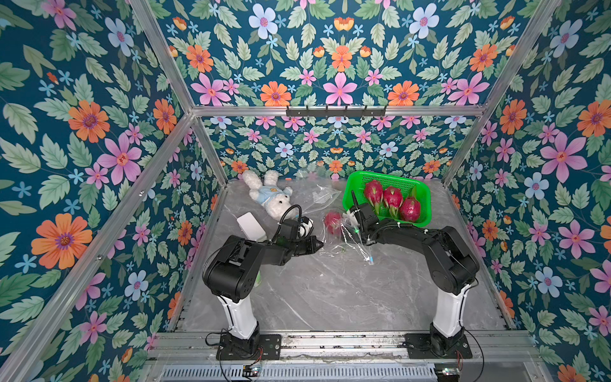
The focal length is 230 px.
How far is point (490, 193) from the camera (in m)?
0.951
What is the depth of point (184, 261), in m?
0.940
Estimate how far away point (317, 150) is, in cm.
111.8
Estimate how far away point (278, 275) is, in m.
0.909
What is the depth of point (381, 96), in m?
0.921
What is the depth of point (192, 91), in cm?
89.6
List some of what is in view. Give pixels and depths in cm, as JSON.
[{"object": "pink dragon fruit in right bag", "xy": [393, 196], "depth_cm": 103.9}, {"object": "white plush bear toy", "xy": [267, 192], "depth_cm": 105.4}, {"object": "black hook rail", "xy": [307, 112], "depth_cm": 92.7}]
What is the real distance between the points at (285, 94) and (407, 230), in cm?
67.5
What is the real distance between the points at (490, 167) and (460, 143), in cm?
19.2
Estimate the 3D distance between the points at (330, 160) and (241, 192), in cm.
48.0
